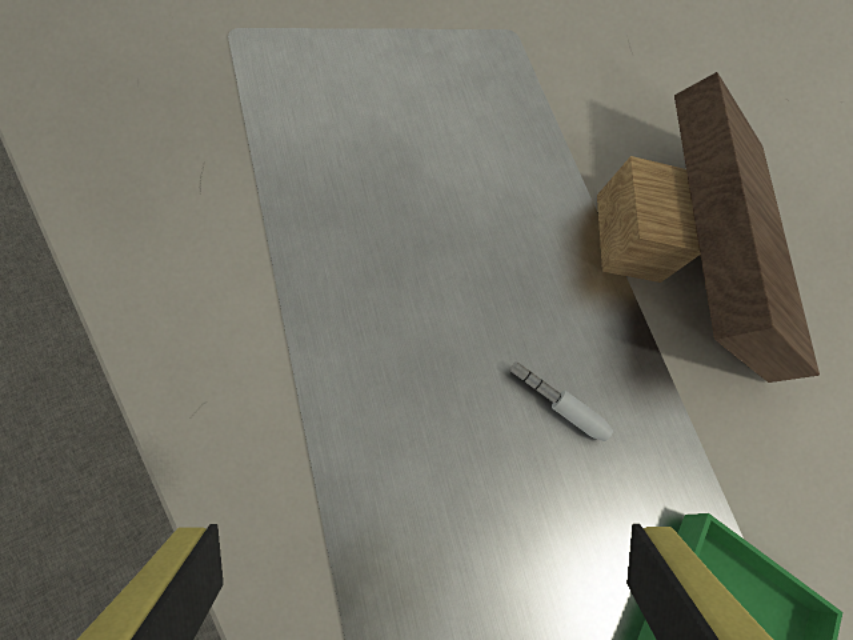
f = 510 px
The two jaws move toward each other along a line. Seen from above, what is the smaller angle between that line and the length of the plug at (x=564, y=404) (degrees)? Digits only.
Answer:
35
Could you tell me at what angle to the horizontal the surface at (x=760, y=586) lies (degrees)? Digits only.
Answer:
0
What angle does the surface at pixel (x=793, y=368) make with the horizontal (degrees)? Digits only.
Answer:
90
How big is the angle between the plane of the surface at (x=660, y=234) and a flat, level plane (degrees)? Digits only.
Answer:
0
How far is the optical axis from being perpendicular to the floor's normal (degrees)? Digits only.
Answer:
64
